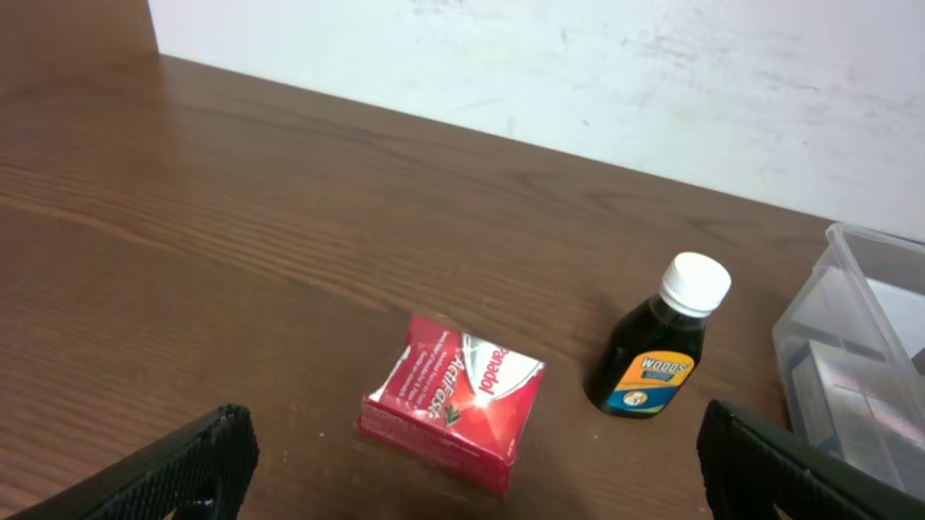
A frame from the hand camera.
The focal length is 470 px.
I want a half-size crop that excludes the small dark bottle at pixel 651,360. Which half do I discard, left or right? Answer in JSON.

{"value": "right"}

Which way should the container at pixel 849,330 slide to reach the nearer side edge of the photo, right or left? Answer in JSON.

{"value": "right"}

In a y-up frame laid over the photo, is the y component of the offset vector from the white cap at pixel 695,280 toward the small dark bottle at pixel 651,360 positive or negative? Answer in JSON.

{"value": "negative"}

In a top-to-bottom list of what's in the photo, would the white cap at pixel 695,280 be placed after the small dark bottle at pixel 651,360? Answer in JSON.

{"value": "no"}

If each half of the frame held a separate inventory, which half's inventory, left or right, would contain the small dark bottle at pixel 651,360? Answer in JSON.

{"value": "right"}

